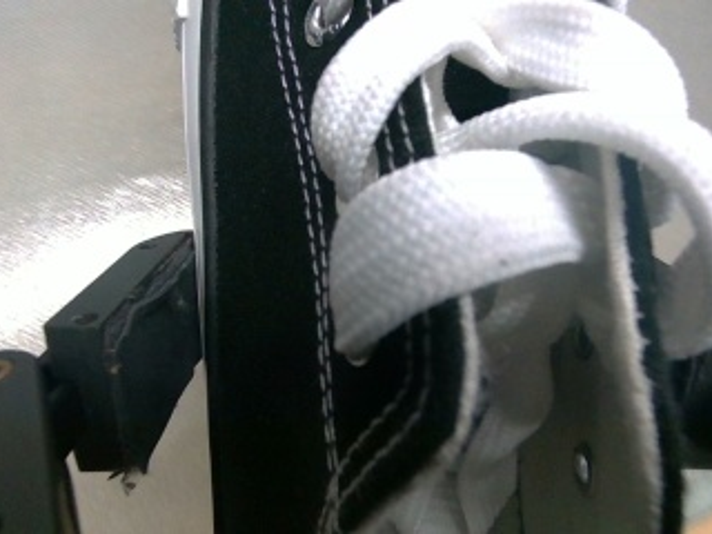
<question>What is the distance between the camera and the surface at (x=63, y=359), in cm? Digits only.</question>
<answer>7.1</answer>
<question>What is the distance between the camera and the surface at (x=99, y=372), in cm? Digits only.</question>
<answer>7.1</answer>
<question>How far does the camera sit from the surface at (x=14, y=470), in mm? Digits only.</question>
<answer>53</answer>
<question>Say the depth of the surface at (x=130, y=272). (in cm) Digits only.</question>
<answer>8.6</answer>
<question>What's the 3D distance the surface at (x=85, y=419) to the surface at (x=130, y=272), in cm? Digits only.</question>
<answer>2.6</answer>
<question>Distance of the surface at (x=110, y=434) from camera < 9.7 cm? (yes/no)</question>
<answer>Yes.</answer>
